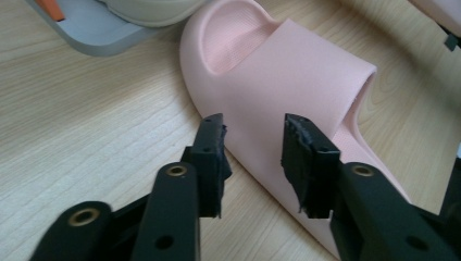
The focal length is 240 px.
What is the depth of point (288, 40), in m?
0.161
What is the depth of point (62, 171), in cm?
13.7
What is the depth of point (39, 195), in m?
0.129
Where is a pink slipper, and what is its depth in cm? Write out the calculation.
Pixel: (264, 72)
Edges: (241, 162), (349, 54)
Size in pixels = √((349 - 241)² + (162 - 54)²) = 153 px
True size ≈ 10.3 cm
Depth = focal length · true size / size in pixels = 240 · 10.3 / 153 = 16.2 cm
